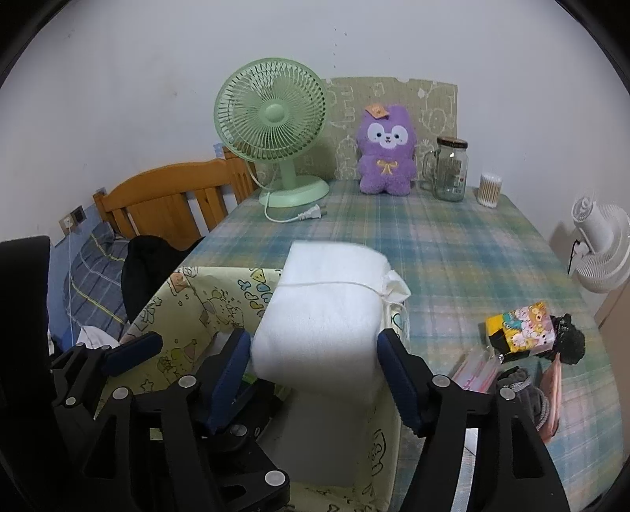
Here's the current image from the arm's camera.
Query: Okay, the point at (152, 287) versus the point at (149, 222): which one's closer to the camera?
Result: The point at (152, 287) is the nearer one.
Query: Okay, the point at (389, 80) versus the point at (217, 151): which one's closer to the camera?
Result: The point at (389, 80) is the nearer one.
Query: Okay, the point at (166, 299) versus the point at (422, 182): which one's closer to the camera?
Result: The point at (166, 299) is the nearer one.
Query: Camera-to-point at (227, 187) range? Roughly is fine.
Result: Depth: 0.70 m.
